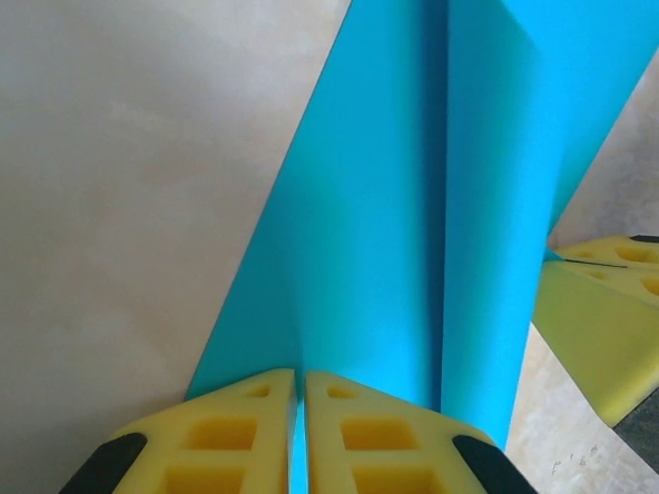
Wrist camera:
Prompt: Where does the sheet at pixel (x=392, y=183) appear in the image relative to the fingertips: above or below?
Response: The sheet at pixel (x=392, y=183) appears above the fingertips in the image.

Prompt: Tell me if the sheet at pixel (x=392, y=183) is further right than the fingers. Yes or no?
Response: Yes

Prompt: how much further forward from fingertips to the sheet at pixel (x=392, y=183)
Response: The sheet at pixel (x=392, y=183): 1.7 cm.

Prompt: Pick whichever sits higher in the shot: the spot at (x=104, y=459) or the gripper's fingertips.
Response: In the shot, the gripper's fingertips appear higher than the spot at (x=104, y=459).

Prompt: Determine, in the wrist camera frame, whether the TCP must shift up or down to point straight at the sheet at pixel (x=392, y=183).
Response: Head up to aim at the sheet at pixel (x=392, y=183).

